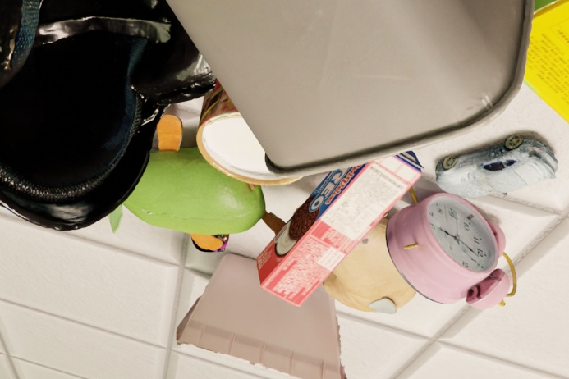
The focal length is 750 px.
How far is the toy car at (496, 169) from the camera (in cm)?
75.3
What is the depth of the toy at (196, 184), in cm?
88.2
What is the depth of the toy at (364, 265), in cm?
90.6
